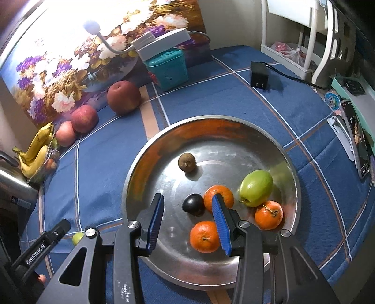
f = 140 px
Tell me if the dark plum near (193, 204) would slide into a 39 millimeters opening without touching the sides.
Yes
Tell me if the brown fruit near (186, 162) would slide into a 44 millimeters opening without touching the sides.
Yes
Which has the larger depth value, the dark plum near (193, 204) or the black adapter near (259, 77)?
The black adapter
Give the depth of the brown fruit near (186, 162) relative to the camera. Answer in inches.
7.7 inches
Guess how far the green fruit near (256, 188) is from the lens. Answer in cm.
14.8 centimeters
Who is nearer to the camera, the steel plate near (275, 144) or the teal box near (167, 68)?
The steel plate
